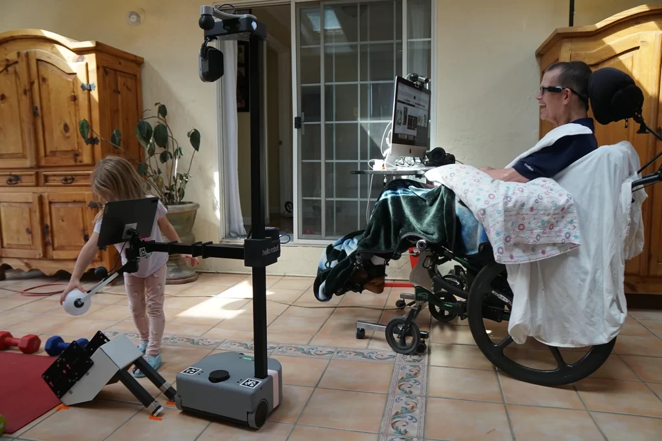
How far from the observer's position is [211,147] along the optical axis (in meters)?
3.91

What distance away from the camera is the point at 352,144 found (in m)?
3.79

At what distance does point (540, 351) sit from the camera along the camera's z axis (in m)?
2.23

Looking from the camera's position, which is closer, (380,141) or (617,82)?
(617,82)

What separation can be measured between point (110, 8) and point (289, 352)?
3.35 metres

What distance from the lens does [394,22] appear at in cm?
358

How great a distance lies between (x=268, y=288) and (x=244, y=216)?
2162 millimetres

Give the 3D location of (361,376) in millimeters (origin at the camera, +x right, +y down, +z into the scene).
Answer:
(123, 638, 1970)

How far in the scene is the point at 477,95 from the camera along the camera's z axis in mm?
3428

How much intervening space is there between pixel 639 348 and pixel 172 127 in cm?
351

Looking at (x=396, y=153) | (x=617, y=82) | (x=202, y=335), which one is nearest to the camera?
(x=617, y=82)

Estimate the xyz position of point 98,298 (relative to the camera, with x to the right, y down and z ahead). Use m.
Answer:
(-1.54, 0.52, 3.20)

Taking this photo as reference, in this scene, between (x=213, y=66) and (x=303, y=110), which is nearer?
(x=213, y=66)

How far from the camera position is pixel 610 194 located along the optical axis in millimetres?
1753

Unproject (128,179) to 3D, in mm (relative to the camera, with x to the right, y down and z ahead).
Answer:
(-843, -172, 2010)

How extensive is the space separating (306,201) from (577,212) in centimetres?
243

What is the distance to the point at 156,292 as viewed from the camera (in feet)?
6.81

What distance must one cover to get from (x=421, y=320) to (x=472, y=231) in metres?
0.95

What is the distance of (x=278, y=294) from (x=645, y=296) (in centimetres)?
241

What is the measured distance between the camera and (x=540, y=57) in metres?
3.28

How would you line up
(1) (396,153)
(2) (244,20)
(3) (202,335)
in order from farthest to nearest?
1. (1) (396,153)
2. (3) (202,335)
3. (2) (244,20)

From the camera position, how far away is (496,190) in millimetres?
1776

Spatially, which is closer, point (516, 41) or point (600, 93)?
point (600, 93)
